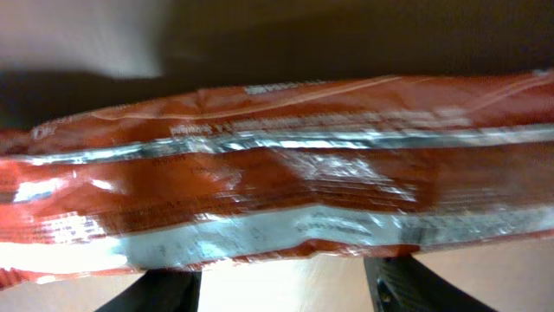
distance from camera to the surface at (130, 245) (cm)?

Around 6.8 centimetres.

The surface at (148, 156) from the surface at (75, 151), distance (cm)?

Around 2.1 centimetres.

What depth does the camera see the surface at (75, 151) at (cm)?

Around 7.3 centimetres.

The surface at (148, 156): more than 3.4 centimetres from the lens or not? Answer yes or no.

Yes.

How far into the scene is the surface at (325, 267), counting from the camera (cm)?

Around 10.7 centimetres.

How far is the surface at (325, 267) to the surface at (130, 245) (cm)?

Around 7.0 centimetres.

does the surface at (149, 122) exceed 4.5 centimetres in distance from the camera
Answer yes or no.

Yes.

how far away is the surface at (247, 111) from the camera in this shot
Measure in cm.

Around 7.1 centimetres.

